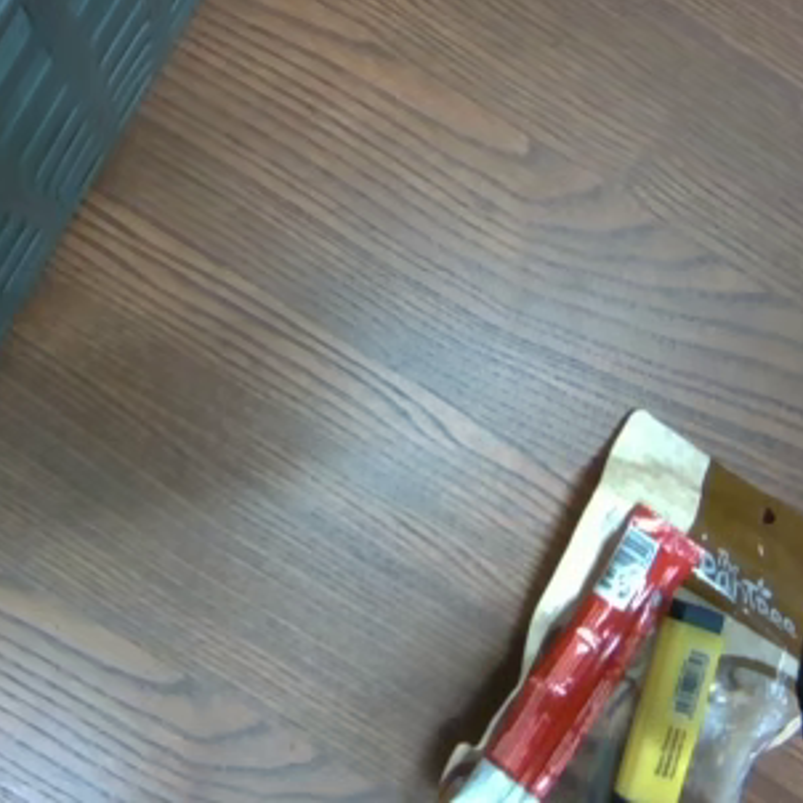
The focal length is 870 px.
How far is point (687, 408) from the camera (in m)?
0.399
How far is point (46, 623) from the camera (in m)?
0.377
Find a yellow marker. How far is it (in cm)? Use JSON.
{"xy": [692, 644], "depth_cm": 36.3}
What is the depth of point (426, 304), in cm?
39.1
